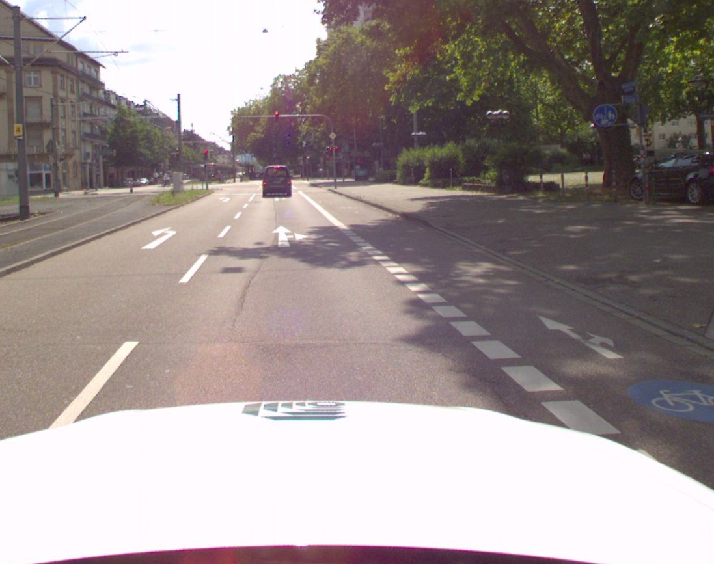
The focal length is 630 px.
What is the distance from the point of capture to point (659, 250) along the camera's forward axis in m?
9.91

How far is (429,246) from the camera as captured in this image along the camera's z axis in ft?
40.5

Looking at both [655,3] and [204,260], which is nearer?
[204,260]

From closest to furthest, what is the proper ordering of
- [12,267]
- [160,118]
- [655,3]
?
[12,267] → [655,3] → [160,118]

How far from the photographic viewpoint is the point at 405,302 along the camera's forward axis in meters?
7.22

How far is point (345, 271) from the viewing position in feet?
31.3

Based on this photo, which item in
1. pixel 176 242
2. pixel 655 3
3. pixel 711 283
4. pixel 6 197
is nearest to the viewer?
pixel 711 283

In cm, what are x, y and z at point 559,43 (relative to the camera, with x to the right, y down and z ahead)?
(904, -1065, 2835)

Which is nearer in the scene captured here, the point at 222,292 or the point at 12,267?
the point at 222,292

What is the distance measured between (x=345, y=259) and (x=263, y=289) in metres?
2.78

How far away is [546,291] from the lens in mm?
7909

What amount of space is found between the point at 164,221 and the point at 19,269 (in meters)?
9.79

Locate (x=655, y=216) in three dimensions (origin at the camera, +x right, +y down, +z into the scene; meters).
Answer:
(6.67, -1.58, 15.22)

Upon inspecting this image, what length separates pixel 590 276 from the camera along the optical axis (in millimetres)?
8623

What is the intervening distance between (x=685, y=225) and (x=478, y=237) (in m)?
3.85

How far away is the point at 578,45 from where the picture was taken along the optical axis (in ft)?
96.6

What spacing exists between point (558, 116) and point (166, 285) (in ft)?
244

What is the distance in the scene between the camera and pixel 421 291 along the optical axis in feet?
25.9

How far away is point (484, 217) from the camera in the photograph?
1737 cm

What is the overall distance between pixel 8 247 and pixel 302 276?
7.65 metres

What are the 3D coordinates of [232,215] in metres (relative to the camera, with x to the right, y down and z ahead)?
(-4.39, -2.24, 21.34)

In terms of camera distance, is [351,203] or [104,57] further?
[351,203]

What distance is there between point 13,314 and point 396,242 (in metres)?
8.05
